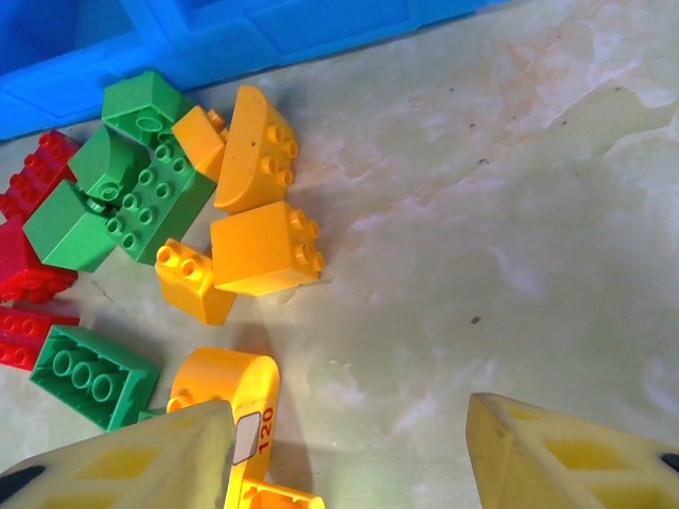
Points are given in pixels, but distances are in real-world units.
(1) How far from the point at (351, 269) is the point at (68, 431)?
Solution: 7.4 inches
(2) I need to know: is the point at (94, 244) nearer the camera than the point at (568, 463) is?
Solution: No
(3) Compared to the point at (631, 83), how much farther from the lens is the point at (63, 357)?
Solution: 1.8 inches
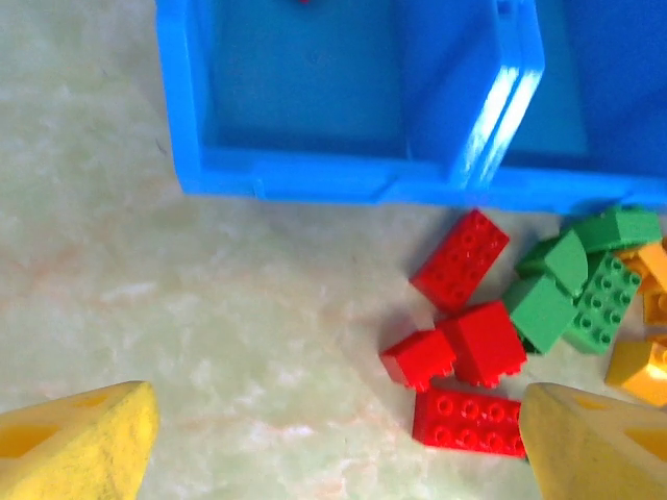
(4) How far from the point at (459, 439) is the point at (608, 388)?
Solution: 5.0 inches
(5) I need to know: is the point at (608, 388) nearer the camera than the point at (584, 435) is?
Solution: No
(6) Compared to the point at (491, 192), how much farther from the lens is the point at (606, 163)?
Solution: 2.4 inches
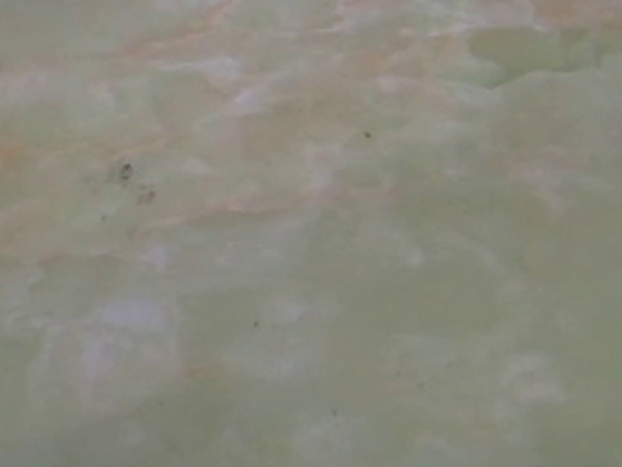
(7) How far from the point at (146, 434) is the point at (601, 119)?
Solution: 6.1 inches
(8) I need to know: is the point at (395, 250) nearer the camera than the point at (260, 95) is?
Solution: Yes
